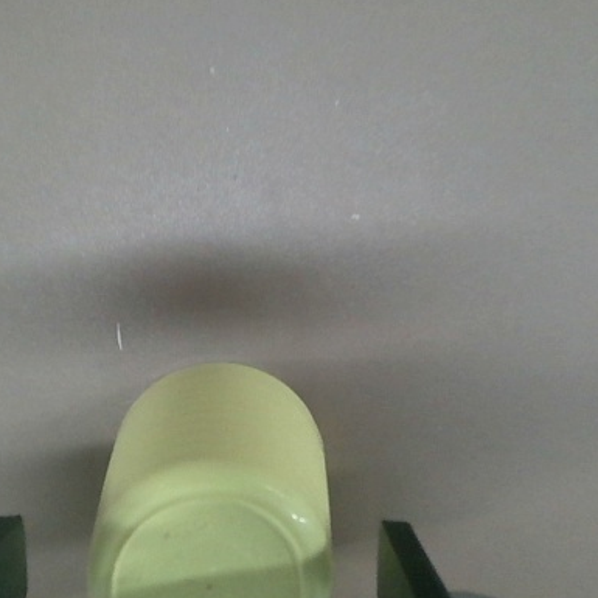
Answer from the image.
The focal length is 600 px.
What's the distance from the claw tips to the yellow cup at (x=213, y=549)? About 3.3 centimetres straight-line.
